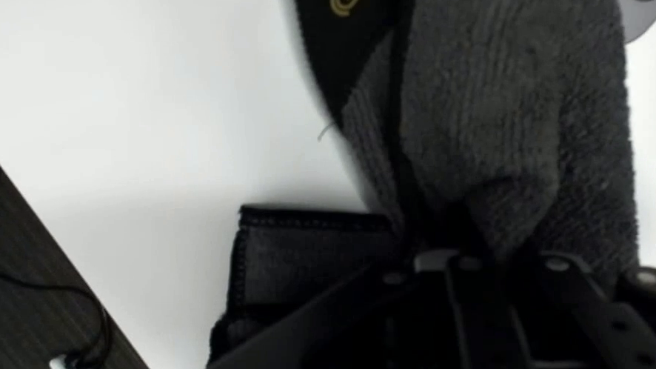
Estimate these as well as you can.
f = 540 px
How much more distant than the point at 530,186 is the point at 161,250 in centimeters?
roughly 5.6 cm
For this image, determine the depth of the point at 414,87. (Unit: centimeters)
roughly 14.5 cm
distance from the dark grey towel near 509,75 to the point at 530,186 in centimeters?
roughly 2.9 cm
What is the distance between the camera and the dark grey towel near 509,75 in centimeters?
roughly 13.7 cm
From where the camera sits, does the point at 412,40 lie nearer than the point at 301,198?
yes
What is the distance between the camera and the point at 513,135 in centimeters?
roughly 13.7 cm
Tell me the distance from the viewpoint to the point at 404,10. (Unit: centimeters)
roughly 14.5 cm
